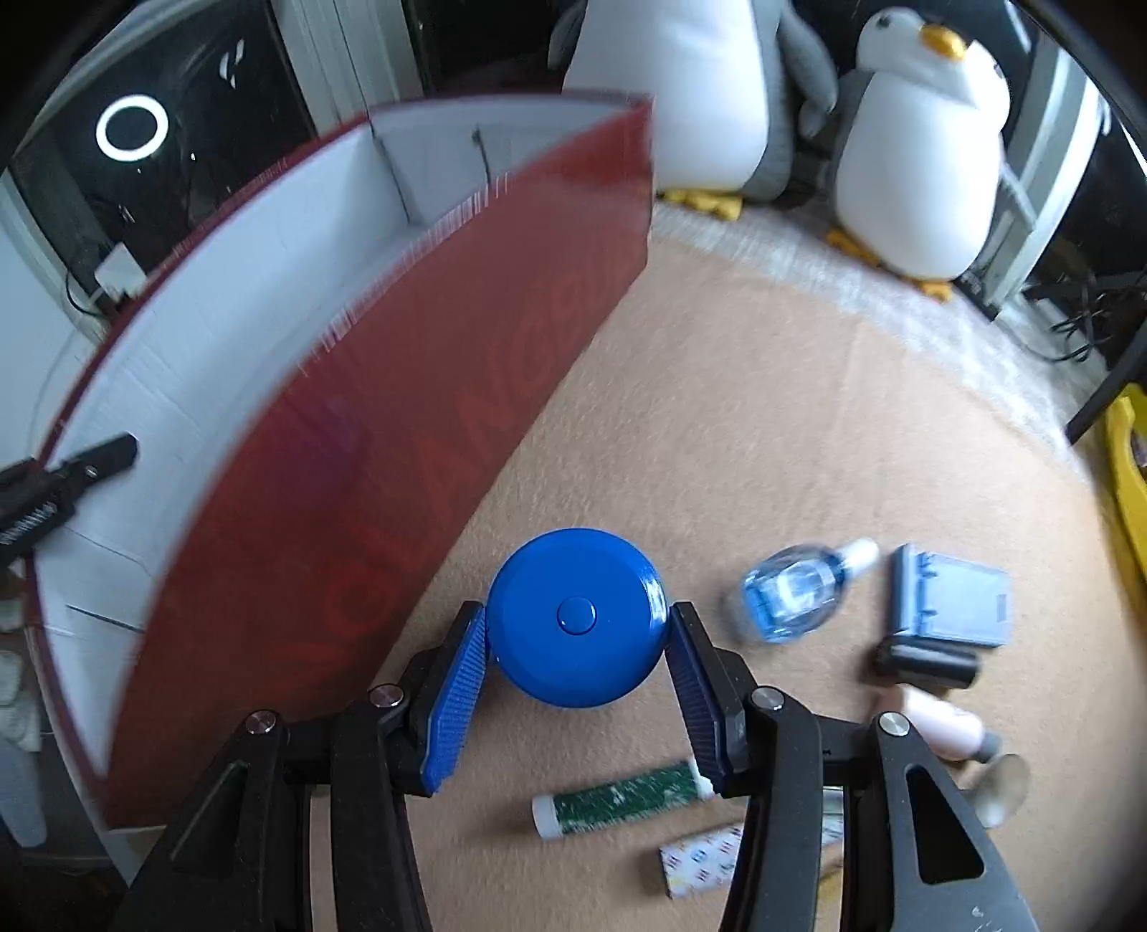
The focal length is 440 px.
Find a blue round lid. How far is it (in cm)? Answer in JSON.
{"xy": [575, 613], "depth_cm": 11.2}
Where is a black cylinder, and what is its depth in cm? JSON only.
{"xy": [917, 662], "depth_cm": 11.9}
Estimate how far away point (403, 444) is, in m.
0.108
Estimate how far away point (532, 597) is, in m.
0.114
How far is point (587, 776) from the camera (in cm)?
12.7
